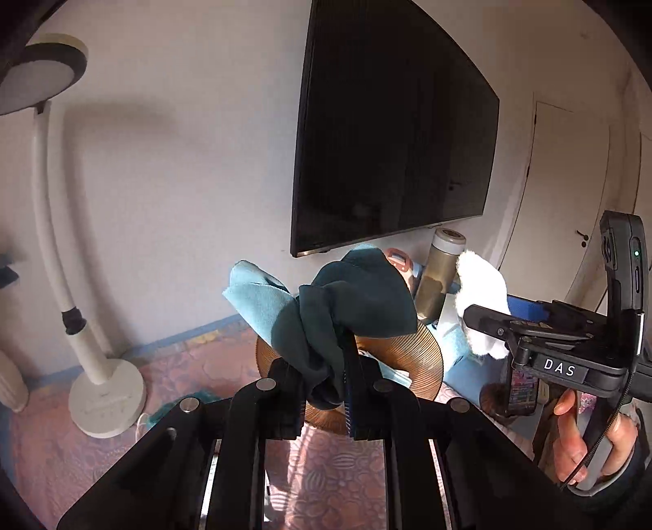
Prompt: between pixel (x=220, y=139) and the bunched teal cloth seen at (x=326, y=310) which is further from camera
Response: Pixel (x=220, y=139).

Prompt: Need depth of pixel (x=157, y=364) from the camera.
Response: 33.5cm.

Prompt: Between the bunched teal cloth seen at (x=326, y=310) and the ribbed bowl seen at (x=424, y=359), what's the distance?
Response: 32.0cm.

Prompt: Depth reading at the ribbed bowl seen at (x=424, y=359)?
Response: 35.9cm.

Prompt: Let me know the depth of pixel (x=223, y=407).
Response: 6.9cm.

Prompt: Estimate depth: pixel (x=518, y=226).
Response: 187.7cm.

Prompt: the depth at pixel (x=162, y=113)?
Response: 24.3cm.

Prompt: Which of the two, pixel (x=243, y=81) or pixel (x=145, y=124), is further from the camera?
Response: Pixel (x=243, y=81).

